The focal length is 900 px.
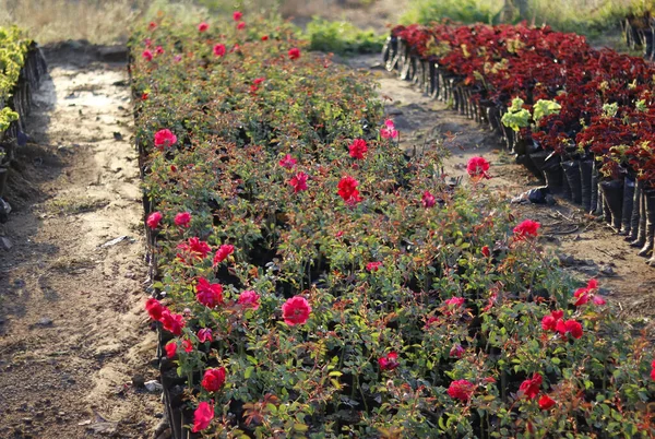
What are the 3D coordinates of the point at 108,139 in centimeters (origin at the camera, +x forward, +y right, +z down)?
(827, -200, -73)

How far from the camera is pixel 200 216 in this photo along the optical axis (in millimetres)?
4734

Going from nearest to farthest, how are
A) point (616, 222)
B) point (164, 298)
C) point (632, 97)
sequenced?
point (164, 298) < point (616, 222) < point (632, 97)

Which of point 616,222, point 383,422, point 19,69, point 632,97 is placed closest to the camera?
point 383,422

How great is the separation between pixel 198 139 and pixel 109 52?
6459 mm

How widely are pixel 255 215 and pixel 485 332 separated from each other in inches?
70.6

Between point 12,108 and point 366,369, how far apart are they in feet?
18.3

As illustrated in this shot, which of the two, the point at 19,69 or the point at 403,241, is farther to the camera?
the point at 19,69

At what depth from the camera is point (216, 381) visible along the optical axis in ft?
9.91

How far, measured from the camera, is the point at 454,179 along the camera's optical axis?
6.25 meters

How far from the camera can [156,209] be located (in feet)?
16.4

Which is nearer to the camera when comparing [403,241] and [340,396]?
[340,396]

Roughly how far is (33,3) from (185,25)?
3160 millimetres

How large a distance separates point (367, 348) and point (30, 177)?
14.3 ft

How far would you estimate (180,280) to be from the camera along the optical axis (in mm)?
3920

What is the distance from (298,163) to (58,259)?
1642mm

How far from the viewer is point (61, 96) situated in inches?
391

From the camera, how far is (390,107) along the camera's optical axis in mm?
8820

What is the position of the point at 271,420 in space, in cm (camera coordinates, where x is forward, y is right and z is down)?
(297, -18, 66)

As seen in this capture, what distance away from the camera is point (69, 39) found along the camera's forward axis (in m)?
12.3

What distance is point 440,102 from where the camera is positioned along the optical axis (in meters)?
9.10

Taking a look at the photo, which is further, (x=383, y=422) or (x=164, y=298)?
(x=164, y=298)

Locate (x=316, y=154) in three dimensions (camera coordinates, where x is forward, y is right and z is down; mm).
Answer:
(6180, -78, -444)
